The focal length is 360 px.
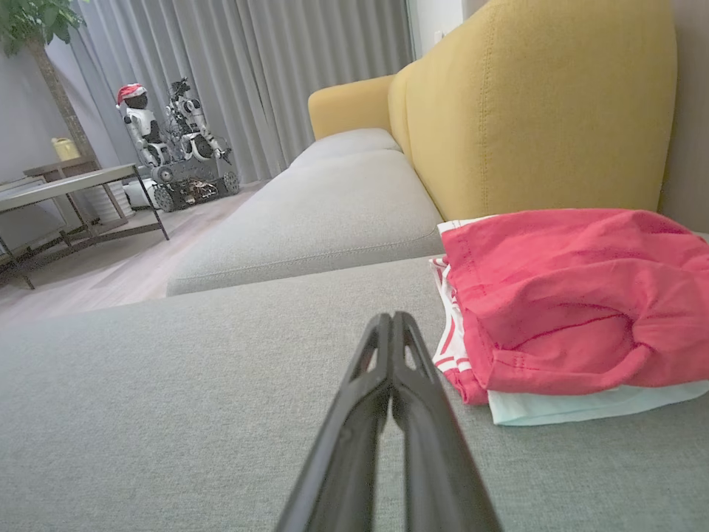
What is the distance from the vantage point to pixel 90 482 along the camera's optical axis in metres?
0.23

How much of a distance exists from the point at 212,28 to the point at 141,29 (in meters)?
0.62

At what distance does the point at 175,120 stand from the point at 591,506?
150.75 inches

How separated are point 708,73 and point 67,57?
4429 millimetres

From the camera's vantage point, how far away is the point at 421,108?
3.320ft

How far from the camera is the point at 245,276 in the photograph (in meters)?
0.67

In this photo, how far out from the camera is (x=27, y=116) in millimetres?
2932

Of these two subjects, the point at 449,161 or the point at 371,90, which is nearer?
the point at 449,161

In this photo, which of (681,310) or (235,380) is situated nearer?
(681,310)

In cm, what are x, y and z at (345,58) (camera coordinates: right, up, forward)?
(-7.3, 185.6, 341.4)

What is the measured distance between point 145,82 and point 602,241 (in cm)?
425.2

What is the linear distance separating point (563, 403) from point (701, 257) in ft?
0.44

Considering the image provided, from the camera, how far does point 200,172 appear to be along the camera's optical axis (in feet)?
10.90

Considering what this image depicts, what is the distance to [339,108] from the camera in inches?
110.27

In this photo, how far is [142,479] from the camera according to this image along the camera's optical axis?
0.23 m

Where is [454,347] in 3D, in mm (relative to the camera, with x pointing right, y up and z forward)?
(74, -60, 261)

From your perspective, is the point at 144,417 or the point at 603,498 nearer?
the point at 603,498

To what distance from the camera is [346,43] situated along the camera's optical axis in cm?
336.8

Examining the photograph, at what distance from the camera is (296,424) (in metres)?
0.24

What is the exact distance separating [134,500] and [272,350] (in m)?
0.14

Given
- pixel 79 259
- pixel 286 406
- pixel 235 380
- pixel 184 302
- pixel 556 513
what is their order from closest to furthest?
pixel 556 513
pixel 286 406
pixel 235 380
pixel 184 302
pixel 79 259

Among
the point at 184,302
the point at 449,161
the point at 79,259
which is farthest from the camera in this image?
the point at 79,259

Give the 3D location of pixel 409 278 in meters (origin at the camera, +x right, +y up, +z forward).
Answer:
(0.061, -0.014, 0.401)
